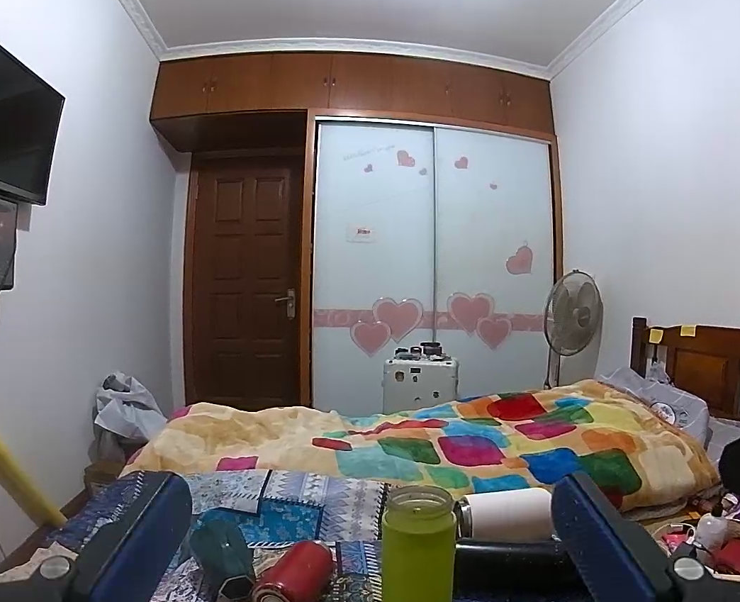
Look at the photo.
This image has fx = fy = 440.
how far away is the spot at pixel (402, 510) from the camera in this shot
About 0.31 m.
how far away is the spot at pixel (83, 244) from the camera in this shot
About 1.67 m.
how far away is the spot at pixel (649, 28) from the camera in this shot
About 1.46 m.
